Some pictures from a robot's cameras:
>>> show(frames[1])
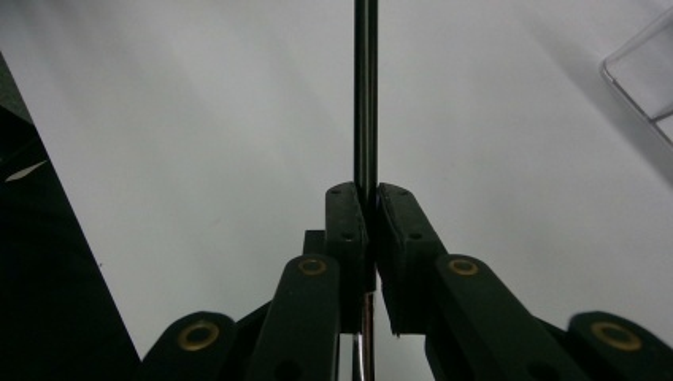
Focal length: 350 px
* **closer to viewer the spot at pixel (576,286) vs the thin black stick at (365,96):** thin black stick at (365,96)
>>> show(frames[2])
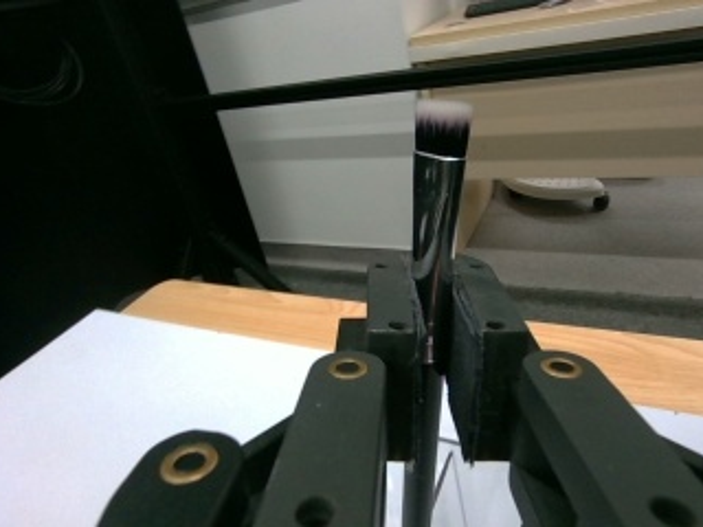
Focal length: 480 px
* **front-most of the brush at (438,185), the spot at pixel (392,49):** brush at (438,185)
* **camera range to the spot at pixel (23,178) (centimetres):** 126.1
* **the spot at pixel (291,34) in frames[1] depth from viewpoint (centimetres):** 22.0
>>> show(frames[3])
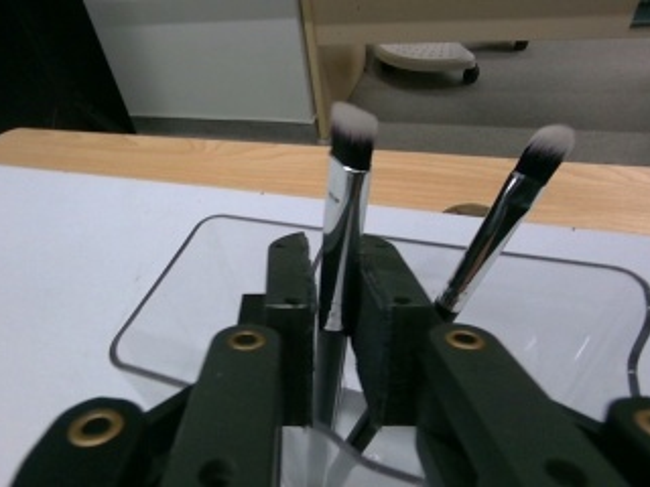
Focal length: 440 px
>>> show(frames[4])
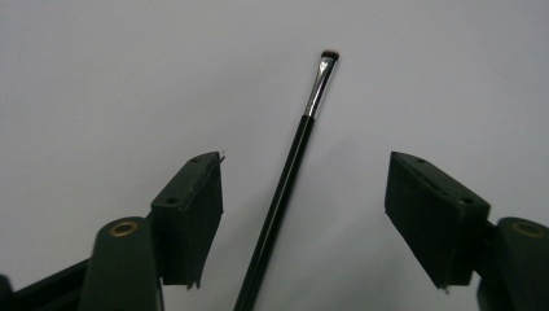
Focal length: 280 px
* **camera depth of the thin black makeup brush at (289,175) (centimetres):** 13.4
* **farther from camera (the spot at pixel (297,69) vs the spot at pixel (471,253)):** spot at pixel (297,69)
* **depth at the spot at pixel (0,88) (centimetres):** 17.9
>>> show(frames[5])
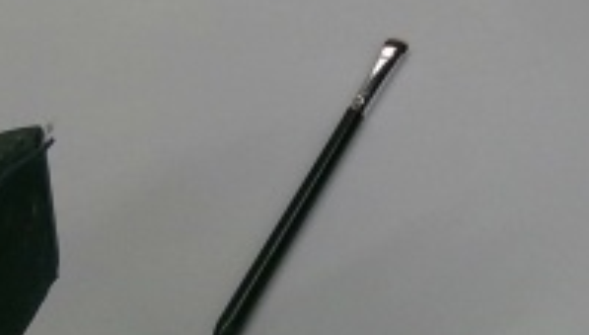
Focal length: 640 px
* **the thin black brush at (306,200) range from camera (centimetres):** 22.5
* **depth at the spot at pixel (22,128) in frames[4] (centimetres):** 16.4
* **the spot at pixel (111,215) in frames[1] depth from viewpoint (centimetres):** 20.6
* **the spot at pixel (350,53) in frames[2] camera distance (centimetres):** 131.1
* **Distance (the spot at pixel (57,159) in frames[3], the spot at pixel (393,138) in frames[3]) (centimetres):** 116.6
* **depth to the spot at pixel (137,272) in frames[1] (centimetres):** 19.9
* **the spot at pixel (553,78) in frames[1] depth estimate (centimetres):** 20.2
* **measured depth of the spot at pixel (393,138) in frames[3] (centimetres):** 146.4
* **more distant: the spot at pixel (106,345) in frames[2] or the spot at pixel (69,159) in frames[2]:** spot at pixel (69,159) in frames[2]
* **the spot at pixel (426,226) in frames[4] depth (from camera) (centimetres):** 7.8
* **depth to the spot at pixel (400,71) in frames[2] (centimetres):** 99.9
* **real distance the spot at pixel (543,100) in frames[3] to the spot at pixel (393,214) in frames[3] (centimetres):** 148.0
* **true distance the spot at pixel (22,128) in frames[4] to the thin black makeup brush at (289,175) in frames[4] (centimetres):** 16.1
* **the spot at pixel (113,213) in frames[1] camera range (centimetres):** 20.6
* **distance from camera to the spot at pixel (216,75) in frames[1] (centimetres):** 21.9
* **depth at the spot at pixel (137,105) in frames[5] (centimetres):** 26.0
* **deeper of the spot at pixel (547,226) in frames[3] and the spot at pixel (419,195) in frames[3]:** spot at pixel (419,195) in frames[3]
